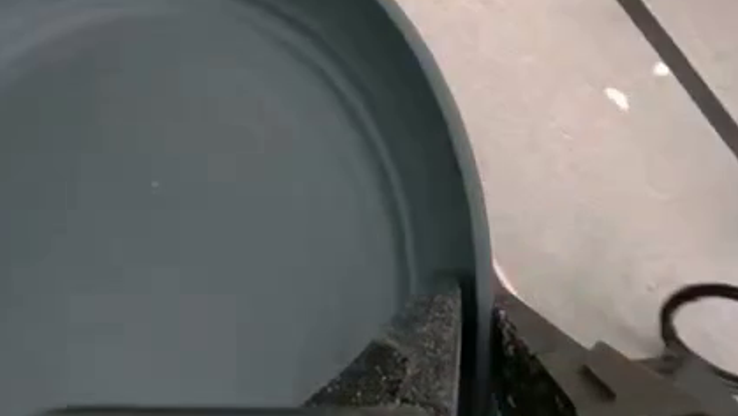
**Tell me how far into the scene point (134, 268) sits, measured from the camera. Tell me briefly.**
I'd estimate 150 mm.

**How far does point (307, 316) lie from the point of view of this shot? Tell me briefly.**
Close to 138 mm.

**what depth is point (0, 37) at
Tell me briefly.**
I'd say 157 mm.

**how far away is point (34, 180) from the camera in this shot
Tell me briefly.**
Approximately 157 mm.

**Going by depth from the camera, is point (55, 289) the nearer one relative to point (652, 381)? Write 1 for yes and 0 for no.**
0

**Depth reading at point (206, 208)? Tell me briefly.**
The depth is 146 mm.

